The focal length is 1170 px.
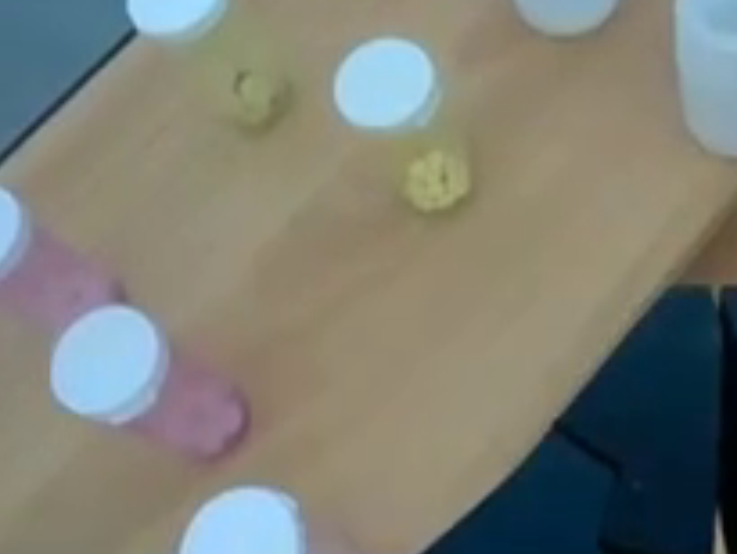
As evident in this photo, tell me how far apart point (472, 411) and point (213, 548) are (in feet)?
0.286

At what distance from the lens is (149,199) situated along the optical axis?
0.383 m

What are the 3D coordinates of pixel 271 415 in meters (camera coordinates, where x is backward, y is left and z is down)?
(-0.346, 0.025, 0.038)

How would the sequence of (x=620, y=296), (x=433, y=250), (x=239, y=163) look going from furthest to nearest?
(x=239, y=163)
(x=433, y=250)
(x=620, y=296)

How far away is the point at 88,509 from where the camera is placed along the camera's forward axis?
0.352 m

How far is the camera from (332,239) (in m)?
0.360

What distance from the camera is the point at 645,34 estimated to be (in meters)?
0.353

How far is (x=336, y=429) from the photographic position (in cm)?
34.0

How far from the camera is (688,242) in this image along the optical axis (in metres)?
0.327

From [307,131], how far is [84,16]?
1315 millimetres

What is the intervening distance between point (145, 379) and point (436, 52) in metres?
0.145

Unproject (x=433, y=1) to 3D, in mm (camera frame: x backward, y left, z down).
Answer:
(-380, -22, -90)

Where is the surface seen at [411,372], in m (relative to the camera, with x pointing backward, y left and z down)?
(-0.339, -0.014, 0.027)

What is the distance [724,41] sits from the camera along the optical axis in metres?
0.280

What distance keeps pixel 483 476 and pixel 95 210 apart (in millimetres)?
152

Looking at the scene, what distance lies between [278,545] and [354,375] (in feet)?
0.271

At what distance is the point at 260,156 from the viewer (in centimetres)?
37.8

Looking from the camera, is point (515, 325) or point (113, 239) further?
point (113, 239)

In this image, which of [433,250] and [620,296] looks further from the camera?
[433,250]

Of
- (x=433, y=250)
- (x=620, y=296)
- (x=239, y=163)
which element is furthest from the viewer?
(x=239, y=163)

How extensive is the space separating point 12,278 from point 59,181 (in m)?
0.077

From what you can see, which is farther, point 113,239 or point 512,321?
point 113,239

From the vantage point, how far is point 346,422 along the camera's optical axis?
1.112 ft
